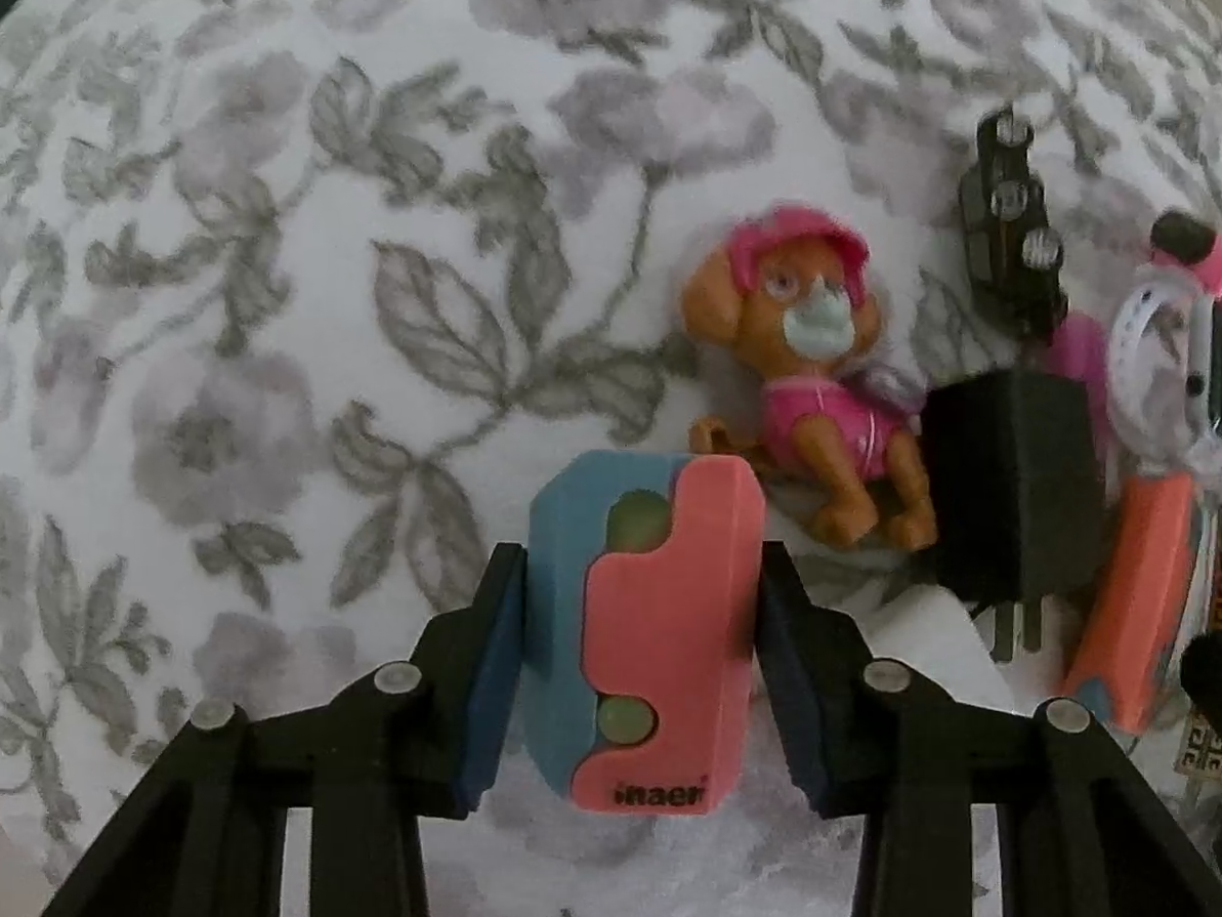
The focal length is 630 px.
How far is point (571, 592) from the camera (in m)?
0.102
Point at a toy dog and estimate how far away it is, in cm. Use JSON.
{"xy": [781, 293], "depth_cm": 13.1}
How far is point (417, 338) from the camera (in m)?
0.162
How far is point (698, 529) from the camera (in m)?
0.102
